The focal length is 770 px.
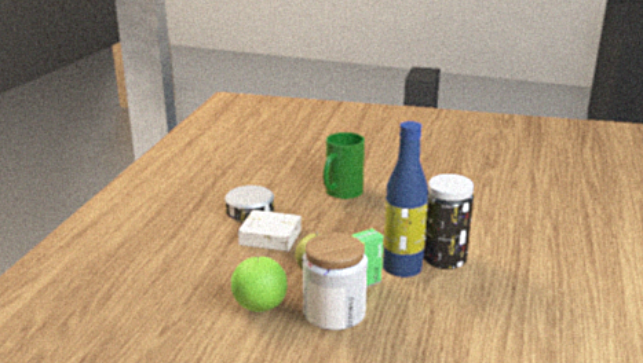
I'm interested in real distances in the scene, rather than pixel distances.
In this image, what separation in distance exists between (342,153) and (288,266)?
10.50 inches

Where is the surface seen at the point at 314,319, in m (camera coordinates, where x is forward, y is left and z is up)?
(1.032, 0.009, -0.186)

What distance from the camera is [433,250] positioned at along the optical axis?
46.00 inches

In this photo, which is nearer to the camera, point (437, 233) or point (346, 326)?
point (346, 326)

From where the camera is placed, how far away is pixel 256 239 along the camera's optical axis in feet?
4.051

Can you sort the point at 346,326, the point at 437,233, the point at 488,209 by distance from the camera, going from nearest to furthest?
1. the point at 346,326
2. the point at 437,233
3. the point at 488,209

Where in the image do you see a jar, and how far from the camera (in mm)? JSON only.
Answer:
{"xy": [448, 222], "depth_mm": 1139}

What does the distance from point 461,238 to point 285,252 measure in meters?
0.276

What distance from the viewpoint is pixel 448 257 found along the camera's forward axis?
1164 mm

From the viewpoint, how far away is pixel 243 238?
1.240 m

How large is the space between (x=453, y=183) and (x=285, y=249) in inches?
11.17

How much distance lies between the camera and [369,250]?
1.108 meters

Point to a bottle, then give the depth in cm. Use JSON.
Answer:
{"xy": [405, 206], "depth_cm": 110.9}

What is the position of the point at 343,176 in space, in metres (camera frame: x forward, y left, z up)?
(1.383, -0.039, 0.008)

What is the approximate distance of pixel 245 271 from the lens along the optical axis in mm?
1044

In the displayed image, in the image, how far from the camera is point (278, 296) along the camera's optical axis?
1048mm

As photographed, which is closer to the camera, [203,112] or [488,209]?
[488,209]

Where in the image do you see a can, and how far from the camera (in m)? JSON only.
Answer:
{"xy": [248, 202], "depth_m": 1.309}

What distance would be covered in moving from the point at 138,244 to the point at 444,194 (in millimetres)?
499

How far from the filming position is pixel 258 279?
1.035 metres
